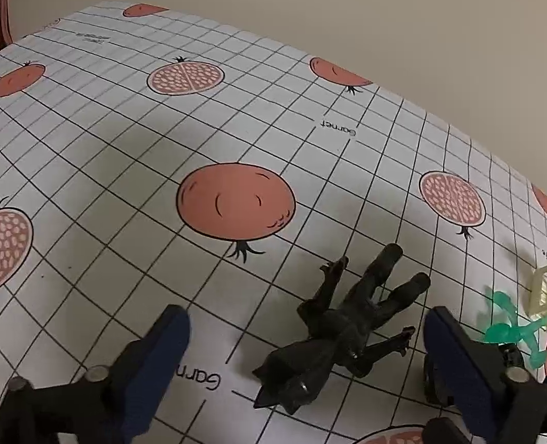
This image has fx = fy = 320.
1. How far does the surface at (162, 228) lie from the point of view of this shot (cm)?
I'd say 16.8 cm.
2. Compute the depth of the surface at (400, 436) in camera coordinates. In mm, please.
It's about 122 mm away.
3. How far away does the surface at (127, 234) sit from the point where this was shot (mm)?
161 mm, roughly.
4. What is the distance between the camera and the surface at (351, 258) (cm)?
Depth: 17.9 cm.
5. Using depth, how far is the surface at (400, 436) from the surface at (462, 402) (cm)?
~7.8 cm
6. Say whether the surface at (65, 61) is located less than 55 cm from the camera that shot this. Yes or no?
Yes.
